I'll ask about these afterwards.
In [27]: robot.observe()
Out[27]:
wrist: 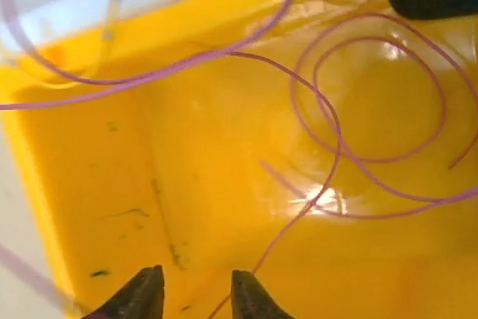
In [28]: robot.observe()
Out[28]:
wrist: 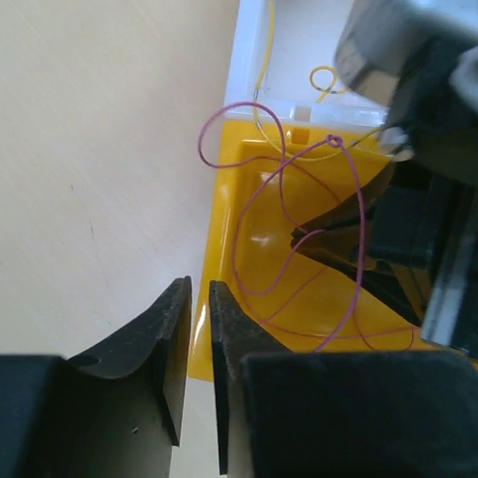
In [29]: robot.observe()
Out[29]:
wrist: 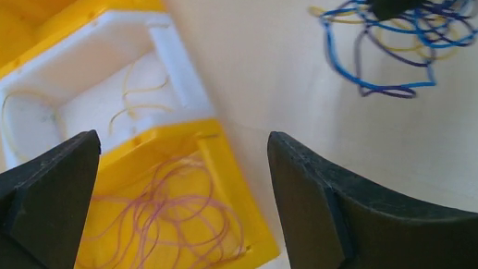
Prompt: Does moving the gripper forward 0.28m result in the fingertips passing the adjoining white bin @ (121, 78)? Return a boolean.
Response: true

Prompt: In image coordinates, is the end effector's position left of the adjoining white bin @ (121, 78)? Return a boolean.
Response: false

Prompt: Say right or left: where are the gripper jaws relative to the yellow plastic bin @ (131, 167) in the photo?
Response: right

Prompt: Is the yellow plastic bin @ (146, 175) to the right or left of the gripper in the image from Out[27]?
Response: left

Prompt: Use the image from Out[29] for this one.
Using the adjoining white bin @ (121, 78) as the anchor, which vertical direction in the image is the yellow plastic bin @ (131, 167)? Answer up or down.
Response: down

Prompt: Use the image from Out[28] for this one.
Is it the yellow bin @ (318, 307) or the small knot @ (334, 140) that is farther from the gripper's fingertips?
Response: yellow bin

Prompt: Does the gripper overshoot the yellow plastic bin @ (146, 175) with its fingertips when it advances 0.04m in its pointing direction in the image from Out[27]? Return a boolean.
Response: false

